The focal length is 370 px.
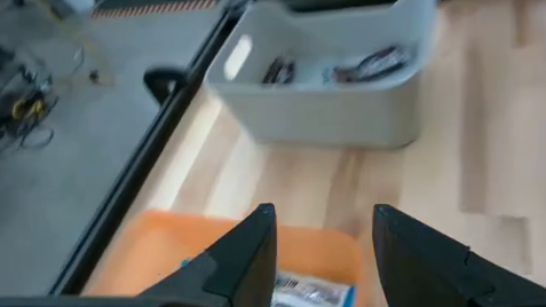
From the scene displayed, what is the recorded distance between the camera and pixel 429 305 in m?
0.069

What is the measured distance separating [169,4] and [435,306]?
3.162 m

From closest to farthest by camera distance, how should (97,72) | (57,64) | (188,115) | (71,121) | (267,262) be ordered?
(267,262), (188,115), (71,121), (97,72), (57,64)

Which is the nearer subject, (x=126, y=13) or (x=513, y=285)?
(x=513, y=285)

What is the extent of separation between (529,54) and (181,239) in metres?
0.351

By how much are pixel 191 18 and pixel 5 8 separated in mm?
2811

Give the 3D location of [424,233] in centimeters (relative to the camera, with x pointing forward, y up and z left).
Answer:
(8.2, -1.8, -3.4)

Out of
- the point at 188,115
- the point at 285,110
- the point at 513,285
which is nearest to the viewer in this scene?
the point at 513,285

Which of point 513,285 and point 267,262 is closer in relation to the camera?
point 513,285

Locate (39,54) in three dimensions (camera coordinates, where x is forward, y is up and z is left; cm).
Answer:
(317.9, 82.8, 194.8)

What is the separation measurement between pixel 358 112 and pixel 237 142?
15.4 cm

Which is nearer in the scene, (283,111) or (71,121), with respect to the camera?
(283,111)

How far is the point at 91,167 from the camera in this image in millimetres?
1950

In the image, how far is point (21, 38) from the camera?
3.562m

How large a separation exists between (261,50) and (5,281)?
183.2cm

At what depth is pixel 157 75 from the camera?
483 millimetres

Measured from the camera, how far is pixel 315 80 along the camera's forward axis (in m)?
0.405

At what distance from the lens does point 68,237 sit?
1695mm

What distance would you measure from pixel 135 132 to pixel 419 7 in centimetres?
188.3

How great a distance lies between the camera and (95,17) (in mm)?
3270

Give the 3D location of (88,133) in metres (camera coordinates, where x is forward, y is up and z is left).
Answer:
(2.163, 0.114, 1.049)

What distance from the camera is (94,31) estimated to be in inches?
121.85

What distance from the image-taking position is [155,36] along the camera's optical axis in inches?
103.91
